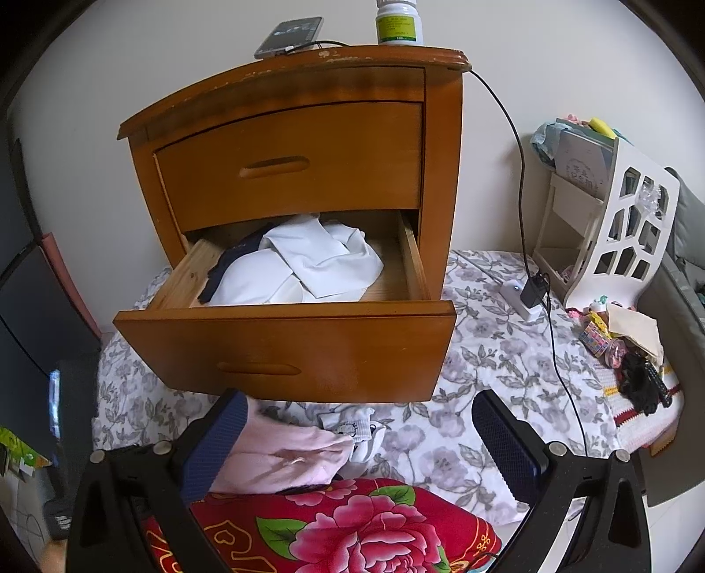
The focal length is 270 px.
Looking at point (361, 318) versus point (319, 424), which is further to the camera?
point (319, 424)

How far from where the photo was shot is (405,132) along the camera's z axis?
274 mm

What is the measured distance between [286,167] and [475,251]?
62.8 cm

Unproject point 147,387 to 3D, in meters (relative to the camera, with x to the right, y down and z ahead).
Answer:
(-0.474, 0.174, 0.458)

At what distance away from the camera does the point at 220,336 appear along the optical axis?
0.23 meters

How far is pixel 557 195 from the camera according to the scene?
578 millimetres

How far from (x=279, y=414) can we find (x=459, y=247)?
67.8 centimetres

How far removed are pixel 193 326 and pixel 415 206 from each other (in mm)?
308

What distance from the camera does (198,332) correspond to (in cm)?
23.2

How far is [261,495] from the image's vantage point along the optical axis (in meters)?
0.21

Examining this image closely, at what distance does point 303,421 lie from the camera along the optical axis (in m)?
0.42

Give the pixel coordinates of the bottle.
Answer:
(398, 22)

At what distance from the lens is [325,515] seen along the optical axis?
19.2cm

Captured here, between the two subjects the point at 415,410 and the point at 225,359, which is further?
the point at 415,410

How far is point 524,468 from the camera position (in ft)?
0.21

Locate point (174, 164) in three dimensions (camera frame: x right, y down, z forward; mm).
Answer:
(-268, -213, 286)

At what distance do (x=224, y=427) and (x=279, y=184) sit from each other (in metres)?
0.32

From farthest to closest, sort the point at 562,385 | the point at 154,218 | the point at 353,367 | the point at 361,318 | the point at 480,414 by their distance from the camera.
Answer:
the point at 562,385, the point at 154,218, the point at 353,367, the point at 361,318, the point at 480,414
